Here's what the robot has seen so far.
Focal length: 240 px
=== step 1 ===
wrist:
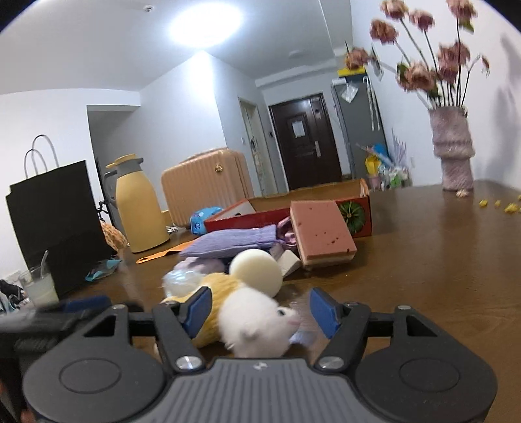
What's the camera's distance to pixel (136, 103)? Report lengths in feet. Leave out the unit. 9.9
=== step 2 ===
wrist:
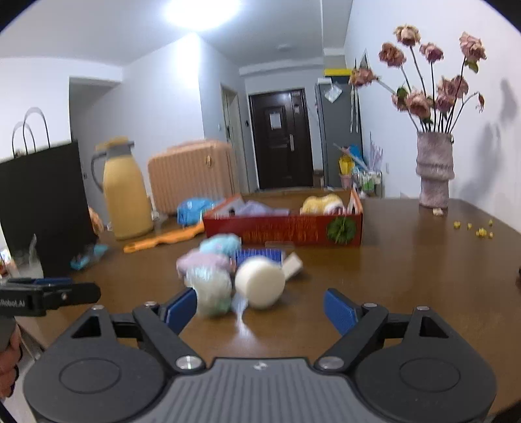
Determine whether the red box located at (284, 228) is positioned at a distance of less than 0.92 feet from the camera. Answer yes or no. No
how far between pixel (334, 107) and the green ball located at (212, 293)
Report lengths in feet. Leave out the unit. 10.4
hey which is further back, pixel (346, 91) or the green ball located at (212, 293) pixel (346, 91)
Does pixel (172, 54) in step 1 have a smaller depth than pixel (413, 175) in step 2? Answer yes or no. No
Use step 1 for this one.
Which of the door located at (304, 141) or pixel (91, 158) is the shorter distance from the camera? pixel (91, 158)
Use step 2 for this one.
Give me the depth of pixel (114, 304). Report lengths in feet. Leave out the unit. 1.1
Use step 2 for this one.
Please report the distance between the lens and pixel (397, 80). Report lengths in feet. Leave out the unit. 3.8
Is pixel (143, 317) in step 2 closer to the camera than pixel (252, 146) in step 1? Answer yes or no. Yes
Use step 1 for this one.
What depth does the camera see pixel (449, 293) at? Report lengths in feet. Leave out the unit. 0.6
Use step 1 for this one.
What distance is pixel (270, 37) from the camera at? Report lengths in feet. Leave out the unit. 8.3
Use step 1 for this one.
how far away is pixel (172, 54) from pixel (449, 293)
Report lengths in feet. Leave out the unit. 11.5
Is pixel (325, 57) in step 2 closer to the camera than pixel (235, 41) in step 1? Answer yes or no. No
